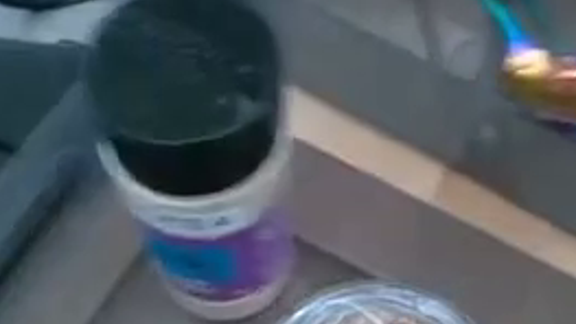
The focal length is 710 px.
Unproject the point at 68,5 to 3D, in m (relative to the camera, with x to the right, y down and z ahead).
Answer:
(-0.405, -0.285, 1.369)

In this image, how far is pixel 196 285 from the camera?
21.0 cm

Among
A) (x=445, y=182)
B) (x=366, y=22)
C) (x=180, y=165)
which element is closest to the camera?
(x=180, y=165)

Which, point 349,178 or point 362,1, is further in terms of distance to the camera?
point 362,1

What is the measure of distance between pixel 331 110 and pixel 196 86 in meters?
0.141

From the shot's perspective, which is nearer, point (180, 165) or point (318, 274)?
point (180, 165)

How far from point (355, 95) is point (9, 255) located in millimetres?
138

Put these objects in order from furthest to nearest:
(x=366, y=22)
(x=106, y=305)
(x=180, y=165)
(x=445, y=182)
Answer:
1. (x=366, y=22)
2. (x=445, y=182)
3. (x=106, y=305)
4. (x=180, y=165)

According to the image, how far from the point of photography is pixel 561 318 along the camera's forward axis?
0.247 meters

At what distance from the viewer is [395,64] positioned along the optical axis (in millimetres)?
249

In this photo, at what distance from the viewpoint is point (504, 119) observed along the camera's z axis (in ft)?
0.761

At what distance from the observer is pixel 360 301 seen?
10.1cm

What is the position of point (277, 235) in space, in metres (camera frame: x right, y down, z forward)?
(-0.003, 0.022, 0.206)

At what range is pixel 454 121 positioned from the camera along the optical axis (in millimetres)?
252

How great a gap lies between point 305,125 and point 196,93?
136mm

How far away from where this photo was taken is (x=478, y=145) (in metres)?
0.254

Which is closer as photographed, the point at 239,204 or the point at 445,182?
the point at 239,204

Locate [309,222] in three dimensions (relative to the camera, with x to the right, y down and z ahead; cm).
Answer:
(0.8, 2.3, 26.6)

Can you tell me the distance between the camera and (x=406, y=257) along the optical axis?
0.848 ft

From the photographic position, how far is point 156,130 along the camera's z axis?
0.492 ft

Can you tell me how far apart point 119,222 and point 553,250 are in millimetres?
161

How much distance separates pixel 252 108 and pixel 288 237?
7.7 centimetres
